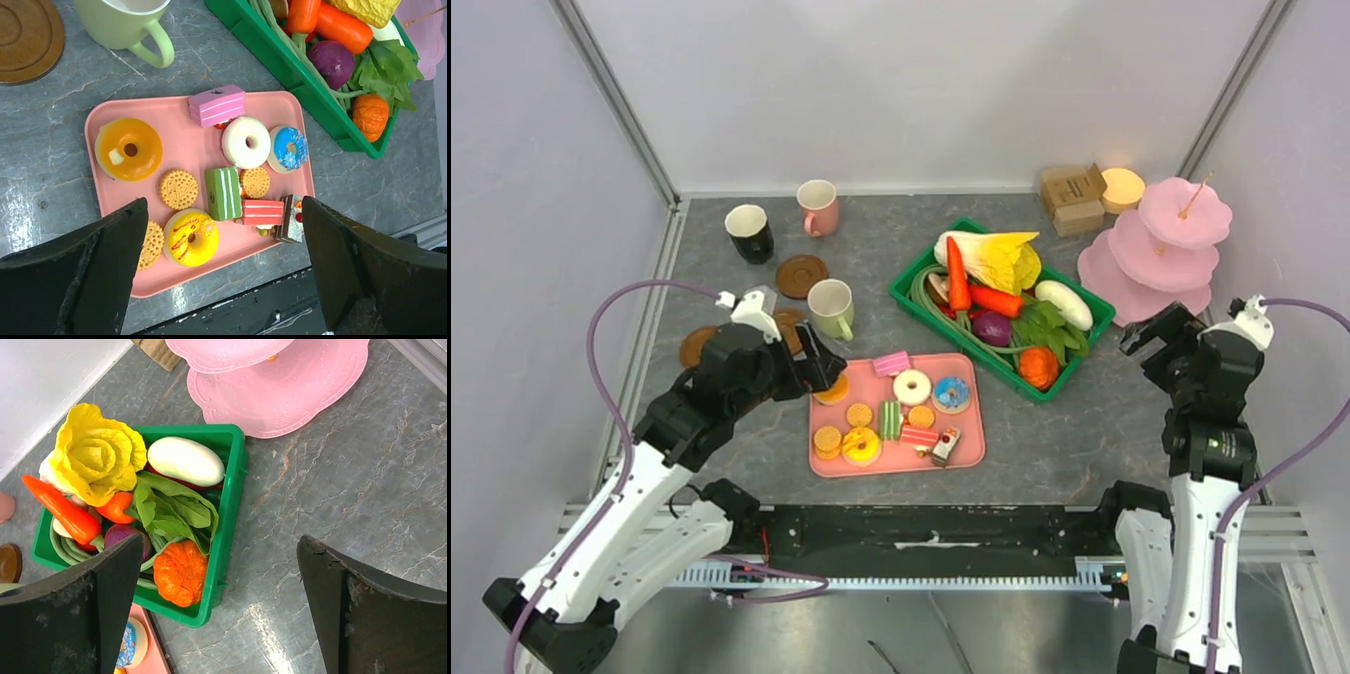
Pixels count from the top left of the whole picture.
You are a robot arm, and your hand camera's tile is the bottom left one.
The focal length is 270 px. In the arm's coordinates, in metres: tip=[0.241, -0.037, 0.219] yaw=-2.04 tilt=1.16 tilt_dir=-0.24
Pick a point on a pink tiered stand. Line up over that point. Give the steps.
Pink tiered stand: at (293, 403)
Spot straight below the gripper: (299, 553)
Offset right in the picture ≈ 0.008 m (measured parallel to the ground, though from here the point appears left of the landing spot)
Offset up in the picture ≈ 0.196 m
Picture right, in the arm's axes = (cos(yaw), sin(yaw)) = (cos(-2.04), sin(-2.04)) = (-0.452, -0.892)
Picture up, in the arm's axes = (-sin(yaw), cos(yaw)) = (0.892, -0.452)
Move = offset right · picture right + offset up · picture up = 0.008 · (-0.452, -0.892) + 0.196 · (0.892, -0.452) = (0.171, -0.096) m
Goal = tip + move = (0.241, -0.037) + (0.171, -0.096) = (0.412, -0.133) m
Length of the move = √(0.171² + (-0.096)²) = 0.196 m
Lined up already (within 0.02 m)? 0.196 ≥ 0.02, so no
